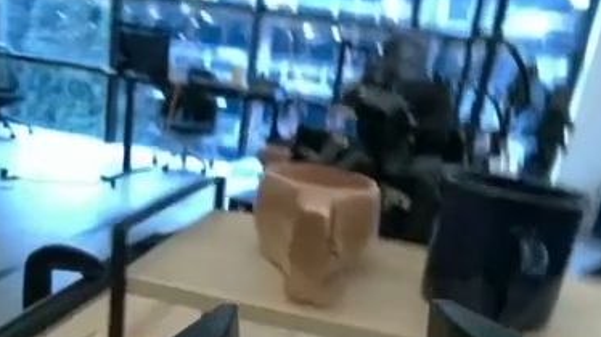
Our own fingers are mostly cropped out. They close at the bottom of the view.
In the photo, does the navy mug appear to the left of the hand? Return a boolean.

false

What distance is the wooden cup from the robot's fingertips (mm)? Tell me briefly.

The wooden cup lies roughly 196 mm from the fingertips.

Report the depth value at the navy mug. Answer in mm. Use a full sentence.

From where the picture was taken, the navy mug is about 306 mm away.

